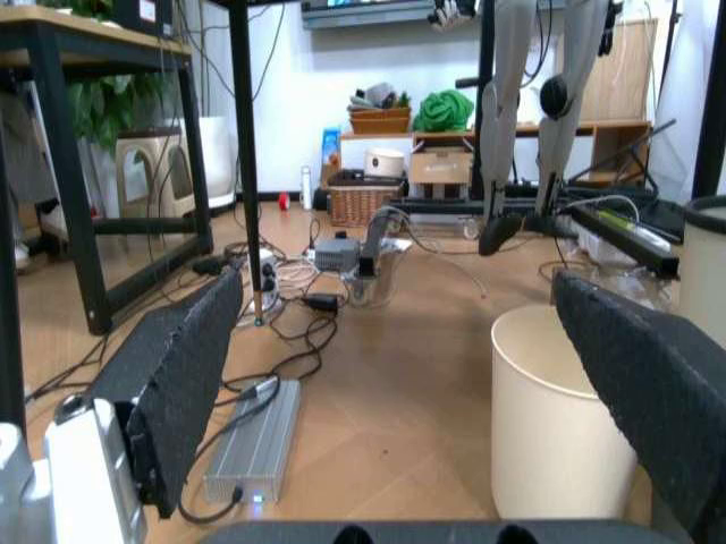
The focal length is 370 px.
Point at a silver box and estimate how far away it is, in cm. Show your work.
Pixel: (251, 456)
Edges: (225, 435), (288, 449)
Size in pixels = sqrt((288 - 225)^2 + (449 - 435)^2) = 65 px
Physical size ≈ 13.7 cm
Distance = focal length * physical size / size in pixels = 370 * 13.7 / 65 = 78.0 cm
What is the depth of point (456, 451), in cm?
77.0
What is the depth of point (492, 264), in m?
1.643
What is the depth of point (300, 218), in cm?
244.0
